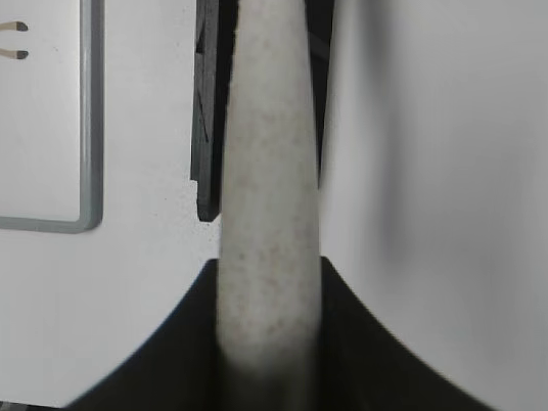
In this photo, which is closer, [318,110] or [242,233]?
[242,233]

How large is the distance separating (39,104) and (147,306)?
14.2 centimetres

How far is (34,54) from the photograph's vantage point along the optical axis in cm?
29.7

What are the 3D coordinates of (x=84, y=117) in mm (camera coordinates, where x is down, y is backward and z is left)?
(-53, -302, 114)

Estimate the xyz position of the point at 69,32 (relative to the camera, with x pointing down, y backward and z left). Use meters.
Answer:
(-0.101, -0.293, 0.120)

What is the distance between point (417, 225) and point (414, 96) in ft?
0.256

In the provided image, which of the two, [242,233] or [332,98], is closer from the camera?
[242,233]

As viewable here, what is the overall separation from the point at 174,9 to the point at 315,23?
0.274 ft

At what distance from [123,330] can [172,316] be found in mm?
261

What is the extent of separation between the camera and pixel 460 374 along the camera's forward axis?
1.069ft

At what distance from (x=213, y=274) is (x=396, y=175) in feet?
0.718

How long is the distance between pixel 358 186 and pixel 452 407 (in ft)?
0.810

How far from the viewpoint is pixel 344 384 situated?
71 millimetres

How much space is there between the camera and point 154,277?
32.5 centimetres

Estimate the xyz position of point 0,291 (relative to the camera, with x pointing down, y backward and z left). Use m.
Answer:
(0.056, -0.333, 0.179)

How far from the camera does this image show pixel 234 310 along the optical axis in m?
0.086

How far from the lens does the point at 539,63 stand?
0.287 meters

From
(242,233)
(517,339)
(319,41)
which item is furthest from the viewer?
(517,339)

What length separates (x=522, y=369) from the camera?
0.323m

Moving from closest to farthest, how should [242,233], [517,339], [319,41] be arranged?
1. [242,233]
2. [319,41]
3. [517,339]

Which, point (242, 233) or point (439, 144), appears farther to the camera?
point (439, 144)

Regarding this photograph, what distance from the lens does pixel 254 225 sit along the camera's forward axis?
3.39 inches

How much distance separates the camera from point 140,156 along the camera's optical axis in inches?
12.22
